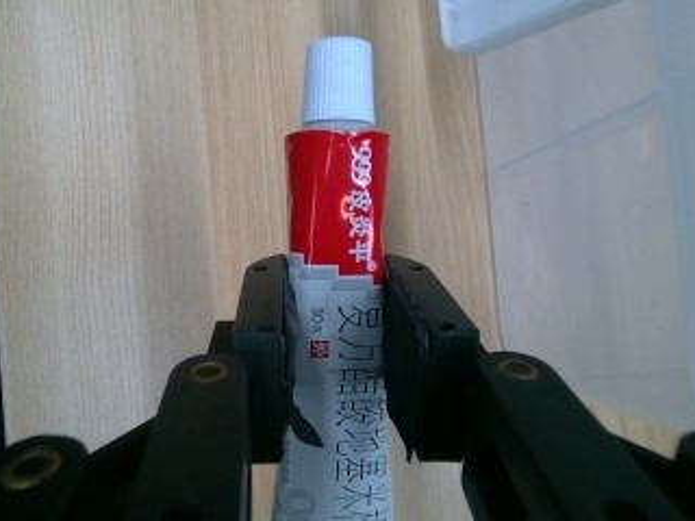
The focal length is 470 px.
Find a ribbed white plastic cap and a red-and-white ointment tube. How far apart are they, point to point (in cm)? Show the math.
Ribbed white plastic cap: pixel (337, 66), depth ≈ 9.4 cm
Red-and-white ointment tube: pixel (335, 469), depth ≈ 9.4 cm
Difference in the image plane ≈ 8.0 cm
Depth difference = 9.4 − 9.4 = 0.0 cm
Total distance = √(difference in the image plane² + depth difference²) = √(8.0² + 0.0²) = 8.0 cm
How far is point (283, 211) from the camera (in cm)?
18.7
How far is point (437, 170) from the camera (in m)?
0.195
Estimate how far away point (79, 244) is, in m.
0.178
